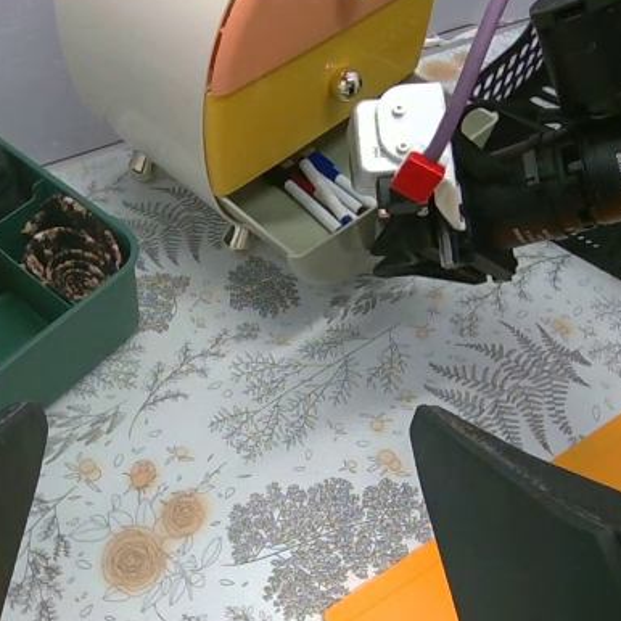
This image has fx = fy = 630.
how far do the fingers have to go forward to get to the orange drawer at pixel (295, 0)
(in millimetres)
~310 millimetres
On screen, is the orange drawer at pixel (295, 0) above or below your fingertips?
Above
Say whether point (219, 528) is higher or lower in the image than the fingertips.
Lower
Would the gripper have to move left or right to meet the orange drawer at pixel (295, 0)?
Right
